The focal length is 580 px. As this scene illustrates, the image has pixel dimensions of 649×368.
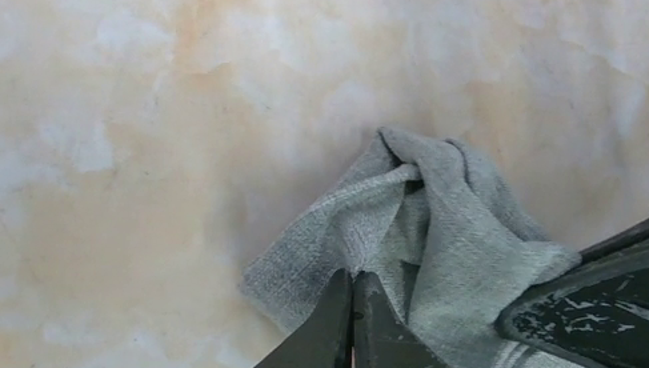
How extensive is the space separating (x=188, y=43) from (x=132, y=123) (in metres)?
0.030

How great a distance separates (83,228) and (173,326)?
38 millimetres

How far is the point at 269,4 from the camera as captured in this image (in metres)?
0.189

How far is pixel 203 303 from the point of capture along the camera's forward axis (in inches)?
6.78

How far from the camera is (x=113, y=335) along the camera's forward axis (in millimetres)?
164

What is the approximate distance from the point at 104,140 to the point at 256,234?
0.051 metres

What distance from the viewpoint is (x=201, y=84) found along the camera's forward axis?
179mm

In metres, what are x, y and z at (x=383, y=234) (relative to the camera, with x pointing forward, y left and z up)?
(0.153, -0.016, -0.013)

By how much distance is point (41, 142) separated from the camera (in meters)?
0.164

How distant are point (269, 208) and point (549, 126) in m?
0.113

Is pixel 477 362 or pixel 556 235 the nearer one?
pixel 477 362

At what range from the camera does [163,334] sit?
6.61 inches

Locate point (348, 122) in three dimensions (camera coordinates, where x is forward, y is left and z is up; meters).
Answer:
(0.192, -0.008, 0.020)

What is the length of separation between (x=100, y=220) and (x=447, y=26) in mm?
133

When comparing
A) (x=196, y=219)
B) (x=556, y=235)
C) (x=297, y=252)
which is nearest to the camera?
(x=297, y=252)

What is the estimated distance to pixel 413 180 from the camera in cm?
16.6

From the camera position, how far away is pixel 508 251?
0.162m

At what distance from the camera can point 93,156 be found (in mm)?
168

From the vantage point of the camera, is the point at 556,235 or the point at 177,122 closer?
the point at 177,122

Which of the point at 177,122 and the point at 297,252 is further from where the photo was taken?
the point at 177,122

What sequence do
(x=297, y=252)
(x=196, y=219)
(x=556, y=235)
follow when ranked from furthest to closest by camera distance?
(x=556, y=235) > (x=196, y=219) > (x=297, y=252)

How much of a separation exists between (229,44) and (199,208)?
0.052 metres

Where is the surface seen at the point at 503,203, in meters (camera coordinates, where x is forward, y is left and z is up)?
(0.177, -0.056, -0.006)
